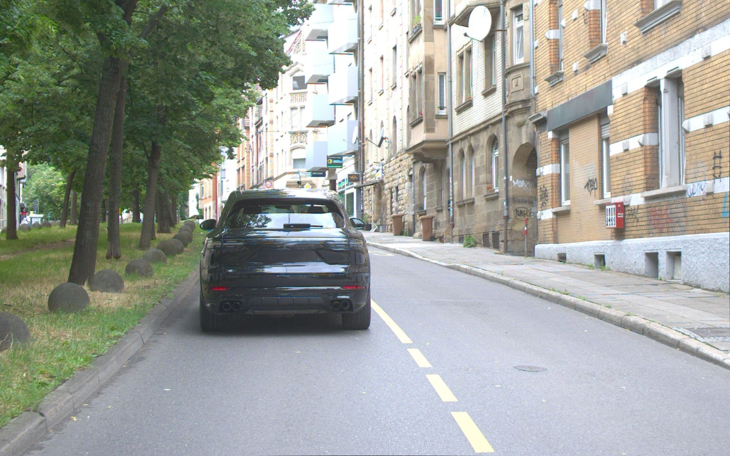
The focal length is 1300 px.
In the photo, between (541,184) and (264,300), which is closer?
(264,300)

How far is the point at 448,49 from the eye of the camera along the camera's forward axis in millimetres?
45573

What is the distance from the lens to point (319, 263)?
45.9 feet

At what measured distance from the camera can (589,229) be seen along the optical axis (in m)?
29.5

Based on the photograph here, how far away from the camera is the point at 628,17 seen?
2585 cm

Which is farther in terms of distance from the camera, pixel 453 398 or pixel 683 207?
pixel 683 207

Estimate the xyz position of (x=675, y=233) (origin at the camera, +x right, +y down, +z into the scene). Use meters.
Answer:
(5.55, 0.17, 23.15)

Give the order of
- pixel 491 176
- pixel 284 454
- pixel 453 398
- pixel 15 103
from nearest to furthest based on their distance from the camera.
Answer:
pixel 284 454
pixel 453 398
pixel 15 103
pixel 491 176

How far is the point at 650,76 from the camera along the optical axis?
24394 mm

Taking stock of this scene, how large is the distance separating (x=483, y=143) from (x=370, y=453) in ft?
111

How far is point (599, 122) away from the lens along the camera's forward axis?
2858 centimetres

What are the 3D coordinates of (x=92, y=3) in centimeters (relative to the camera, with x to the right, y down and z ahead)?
(-324, -262, 1559)

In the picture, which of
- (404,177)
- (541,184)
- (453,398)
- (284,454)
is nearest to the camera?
(284,454)

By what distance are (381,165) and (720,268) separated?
4774 cm

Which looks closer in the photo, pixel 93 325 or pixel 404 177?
pixel 93 325

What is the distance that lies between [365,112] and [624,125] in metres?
48.0

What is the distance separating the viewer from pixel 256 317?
1400cm

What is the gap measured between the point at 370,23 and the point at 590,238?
4268 centimetres

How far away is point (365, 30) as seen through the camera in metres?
70.2

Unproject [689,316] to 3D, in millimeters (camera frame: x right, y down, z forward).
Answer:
(4120, 1171, 16426)

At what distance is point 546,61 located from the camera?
33.1 metres

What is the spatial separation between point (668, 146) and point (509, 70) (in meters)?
13.8

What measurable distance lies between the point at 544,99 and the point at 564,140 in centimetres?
239
